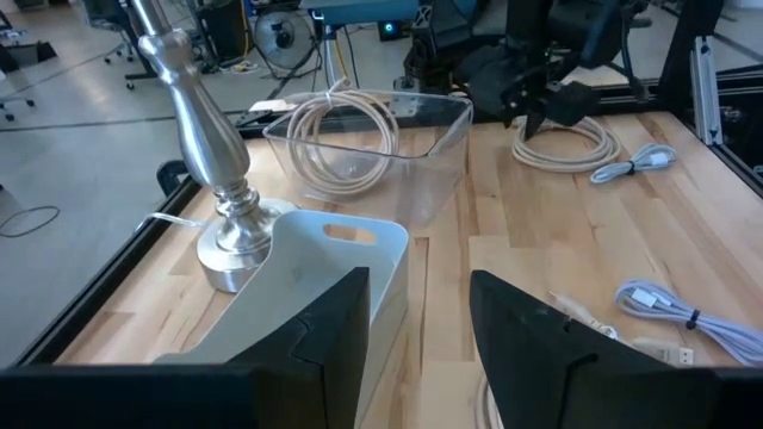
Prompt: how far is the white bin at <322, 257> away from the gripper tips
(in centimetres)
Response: 29.7

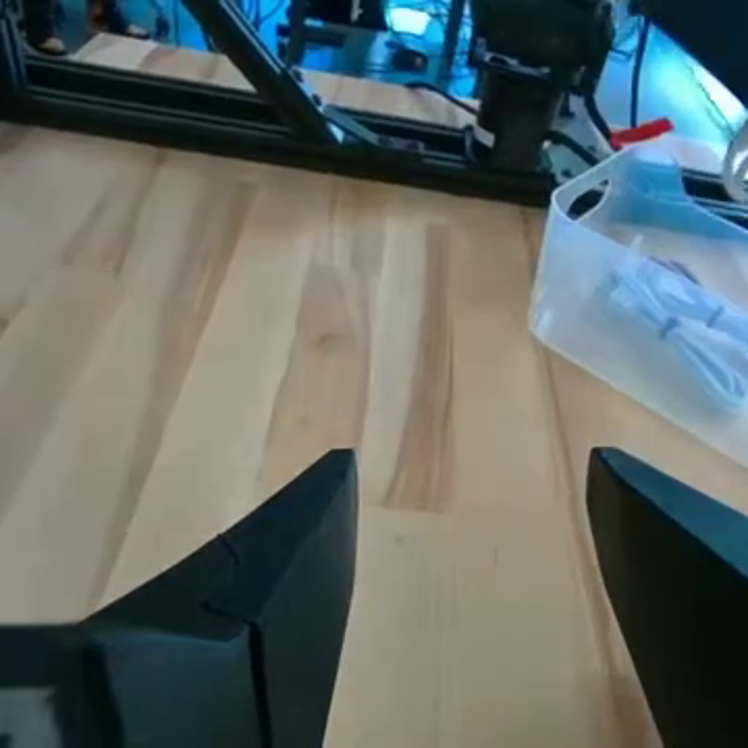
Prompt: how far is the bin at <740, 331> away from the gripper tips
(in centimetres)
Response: 24.0

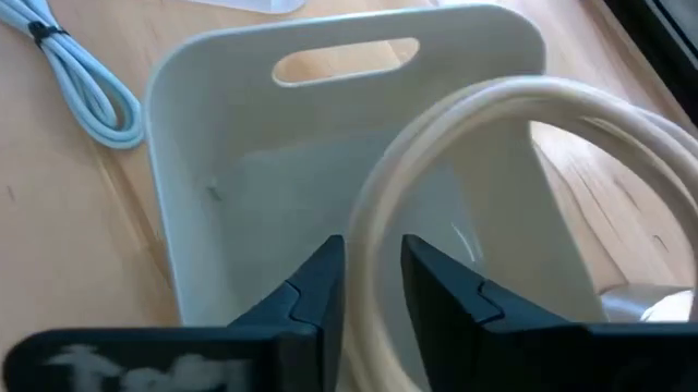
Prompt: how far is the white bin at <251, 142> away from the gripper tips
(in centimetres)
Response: 7.8

